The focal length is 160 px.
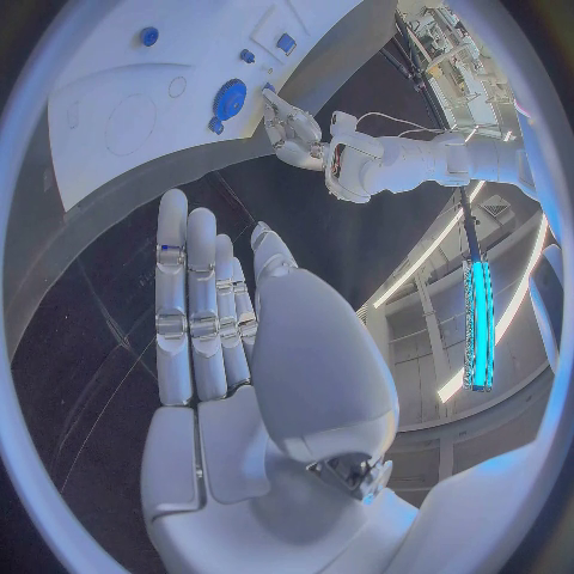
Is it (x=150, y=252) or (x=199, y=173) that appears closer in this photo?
(x=199, y=173)

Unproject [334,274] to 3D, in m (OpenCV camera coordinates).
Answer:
(0.393, -0.071, 1.158)

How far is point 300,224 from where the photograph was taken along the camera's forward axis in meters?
1.010

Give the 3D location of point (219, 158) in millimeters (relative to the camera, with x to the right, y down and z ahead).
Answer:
(-143, -237, 311)

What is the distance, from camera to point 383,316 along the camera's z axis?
2309 mm

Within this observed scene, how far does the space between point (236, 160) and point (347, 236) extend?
0.856 m

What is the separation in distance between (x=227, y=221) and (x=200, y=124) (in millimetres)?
733

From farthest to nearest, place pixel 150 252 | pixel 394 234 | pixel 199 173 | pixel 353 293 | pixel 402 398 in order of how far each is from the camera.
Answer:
pixel 402 398, pixel 353 293, pixel 394 234, pixel 150 252, pixel 199 173

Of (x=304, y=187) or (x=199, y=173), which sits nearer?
(x=199, y=173)

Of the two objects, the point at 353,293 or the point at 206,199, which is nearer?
the point at 206,199

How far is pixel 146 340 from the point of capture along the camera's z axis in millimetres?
497

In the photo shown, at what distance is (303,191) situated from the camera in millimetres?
917

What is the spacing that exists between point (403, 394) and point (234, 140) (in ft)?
9.536

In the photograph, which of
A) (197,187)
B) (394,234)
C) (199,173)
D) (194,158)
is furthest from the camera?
(394,234)

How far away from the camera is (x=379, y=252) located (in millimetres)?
1050

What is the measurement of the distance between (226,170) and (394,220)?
3.769 feet

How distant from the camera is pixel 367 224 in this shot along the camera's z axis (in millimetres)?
971

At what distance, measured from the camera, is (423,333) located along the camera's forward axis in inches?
76.90

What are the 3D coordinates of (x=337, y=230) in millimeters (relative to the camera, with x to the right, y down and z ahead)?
(376, -301, 1011)

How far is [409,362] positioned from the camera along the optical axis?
6.361ft

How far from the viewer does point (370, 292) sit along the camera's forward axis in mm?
1198

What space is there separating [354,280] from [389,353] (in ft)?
5.703

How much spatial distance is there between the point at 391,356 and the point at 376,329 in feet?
1.968
